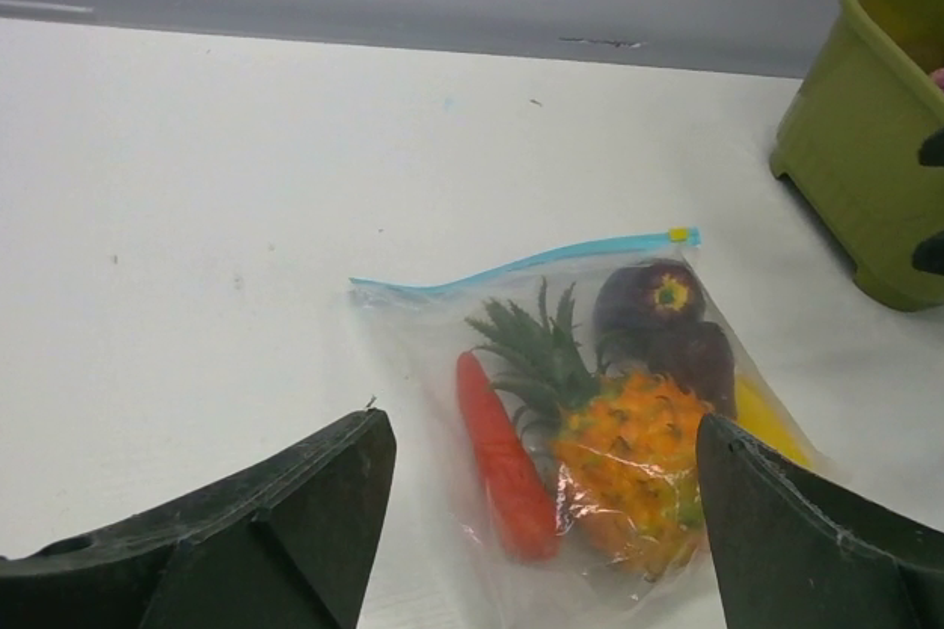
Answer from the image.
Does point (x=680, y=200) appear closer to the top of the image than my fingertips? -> Yes.
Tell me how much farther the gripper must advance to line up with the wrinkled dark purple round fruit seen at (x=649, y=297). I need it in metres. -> The wrinkled dark purple round fruit seen at (x=649, y=297) is 0.199 metres ahead.
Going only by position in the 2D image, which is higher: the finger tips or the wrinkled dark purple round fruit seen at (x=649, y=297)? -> In the 2D image, the wrinkled dark purple round fruit seen at (x=649, y=297) appears higher than the finger tips.
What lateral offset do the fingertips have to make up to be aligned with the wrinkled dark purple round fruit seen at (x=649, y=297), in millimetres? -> That's 56 millimetres right.
